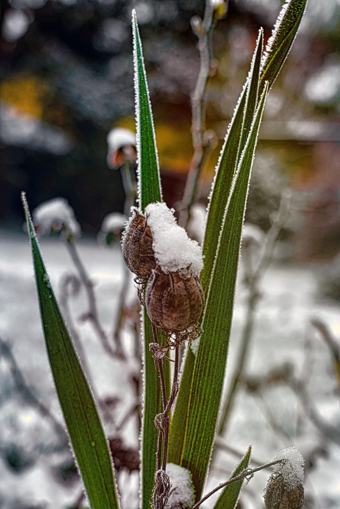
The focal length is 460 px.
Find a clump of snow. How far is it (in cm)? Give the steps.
Location: (172, 242)
Edge pixels: (149, 204), (194, 275)
Apparent size = √((194 − 149)² + (275 − 204)²) = 84 px
Physical size ≈ 3.0 cm
Depth = focal length × physical size / apparent size = 460 × 3.0 / 84 = 16.4 cm
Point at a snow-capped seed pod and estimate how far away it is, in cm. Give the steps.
Location: (138, 247)
Edge pixels: (134, 209), (142, 279)
Apparent size = √((142 − 134)² + (279 − 209)²) = 70 px
Physical size ≈ 2.5 cm
Depth = focal length × physical size / apparent size = 460 × 2.5 / 70 = 16.4 cm
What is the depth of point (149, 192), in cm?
21.6
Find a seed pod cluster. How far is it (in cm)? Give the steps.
Location: (161, 284)
Edge pixels: (129, 222), (192, 332)
Apparent size = √((192 − 129)² + (332 − 222)²) = 127 px
Physical size ≈ 4.4 cm
Depth = focal length × physical size / apparent size = 460 × 4.4 / 127 = 15.9 cm
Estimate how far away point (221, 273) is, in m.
0.20
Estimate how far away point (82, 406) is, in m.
0.22
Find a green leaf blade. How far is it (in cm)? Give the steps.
Location: (218, 325)
Edge pixels: (196, 499), (267, 87)
Apparent size = √((267 − 196)² + (499 − 87)²) = 418 px
Physical size ≈ 18.9 cm
Depth = focal length × physical size / apparent size = 460 × 18.9 / 418 = 20.8 cm
